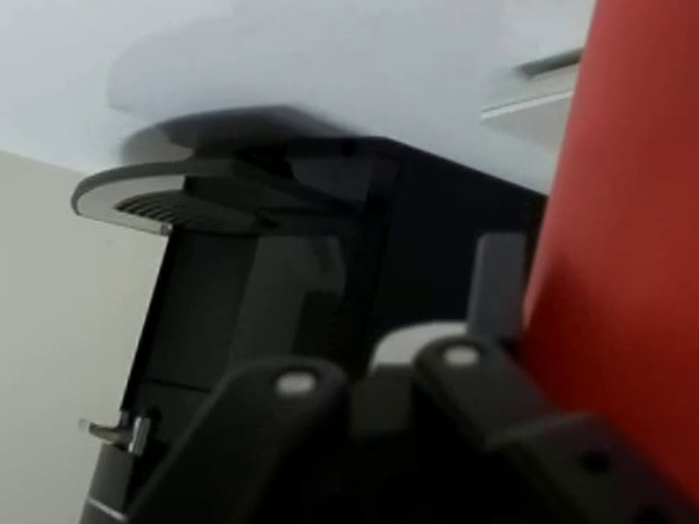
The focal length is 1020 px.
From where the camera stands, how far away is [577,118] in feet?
0.558

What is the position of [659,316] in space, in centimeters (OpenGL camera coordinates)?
(4.4, -0.8, -14.1)

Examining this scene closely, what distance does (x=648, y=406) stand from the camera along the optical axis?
0.138 m

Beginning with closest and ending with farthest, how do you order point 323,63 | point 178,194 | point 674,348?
point 674,348 → point 323,63 → point 178,194

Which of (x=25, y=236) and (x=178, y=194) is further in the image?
(x=25, y=236)

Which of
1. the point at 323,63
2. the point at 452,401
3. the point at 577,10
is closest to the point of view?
the point at 452,401

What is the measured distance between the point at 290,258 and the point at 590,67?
1.193 feet

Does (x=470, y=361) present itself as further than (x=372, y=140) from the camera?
No

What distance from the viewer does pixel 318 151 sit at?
535 mm

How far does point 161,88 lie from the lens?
20.12 inches

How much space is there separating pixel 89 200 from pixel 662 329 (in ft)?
1.741

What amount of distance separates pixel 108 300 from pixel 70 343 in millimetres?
54

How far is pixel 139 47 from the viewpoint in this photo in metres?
0.453

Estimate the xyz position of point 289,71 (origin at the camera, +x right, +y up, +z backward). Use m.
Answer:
(-0.025, 0.081, -0.437)

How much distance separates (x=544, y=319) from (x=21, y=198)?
0.980 metres

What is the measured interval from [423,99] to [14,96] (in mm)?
276

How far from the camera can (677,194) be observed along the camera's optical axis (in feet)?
0.479

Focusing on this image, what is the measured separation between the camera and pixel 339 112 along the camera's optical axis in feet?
1.583

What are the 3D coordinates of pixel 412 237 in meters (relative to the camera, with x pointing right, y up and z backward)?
(0.031, 0.012, -0.508)

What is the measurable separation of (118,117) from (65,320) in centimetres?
53.8

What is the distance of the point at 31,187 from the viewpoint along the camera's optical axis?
1.074 meters

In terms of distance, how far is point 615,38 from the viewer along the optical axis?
0.167 metres

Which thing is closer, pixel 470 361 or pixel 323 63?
pixel 470 361
